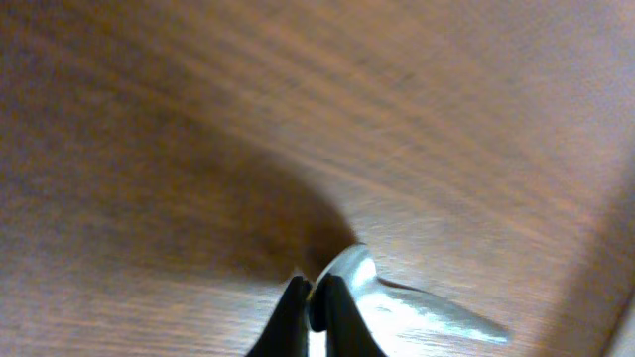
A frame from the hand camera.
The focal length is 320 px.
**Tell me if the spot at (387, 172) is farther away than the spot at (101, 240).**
yep

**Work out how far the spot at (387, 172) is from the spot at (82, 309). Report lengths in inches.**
3.8 inches

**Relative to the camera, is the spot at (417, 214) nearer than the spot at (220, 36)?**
nope

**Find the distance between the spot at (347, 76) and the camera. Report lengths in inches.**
3.8 inches

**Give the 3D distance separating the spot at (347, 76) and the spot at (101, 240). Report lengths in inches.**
3.2 inches

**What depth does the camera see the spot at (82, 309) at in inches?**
3.3 inches

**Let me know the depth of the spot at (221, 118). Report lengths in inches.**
3.4 inches

